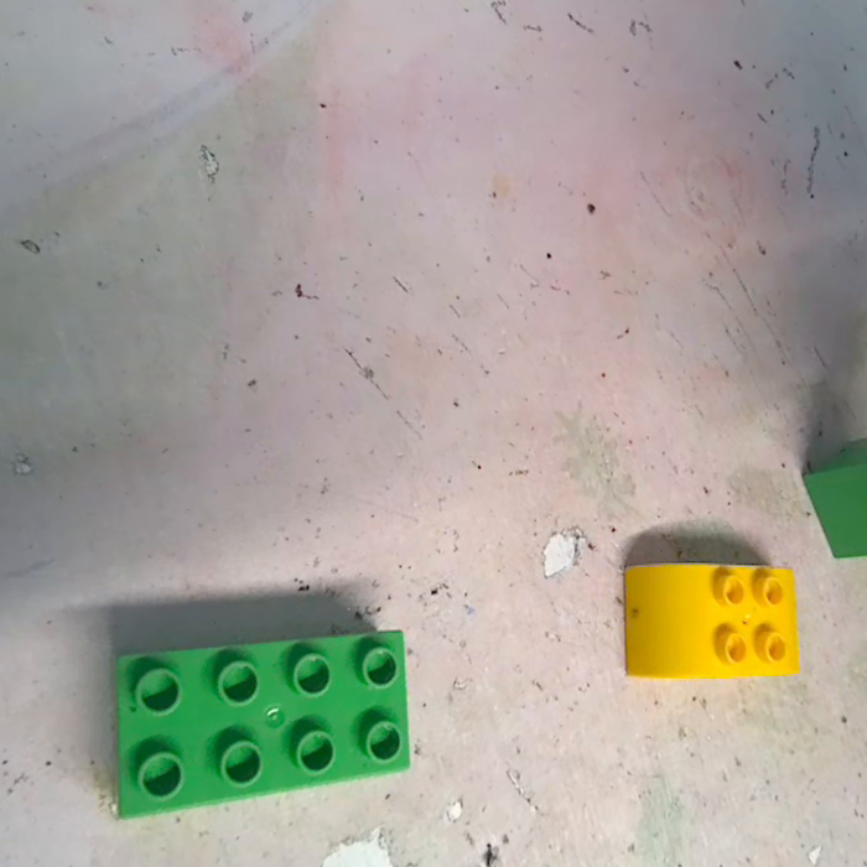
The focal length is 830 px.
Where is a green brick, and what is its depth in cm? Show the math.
Position in the image: (244, 720)
Edges: (119, 737), (407, 710)
Size in pixels = √((407 - 119)² + (737 - 710)²) = 289 px
Actual size ≈ 6.1 cm
Distance from the camera = focal length × actual size / size in pixels = 830 × 6.1 / 289 = 17.5 cm
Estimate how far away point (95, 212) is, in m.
0.198
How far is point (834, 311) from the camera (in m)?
0.321
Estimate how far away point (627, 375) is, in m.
0.268
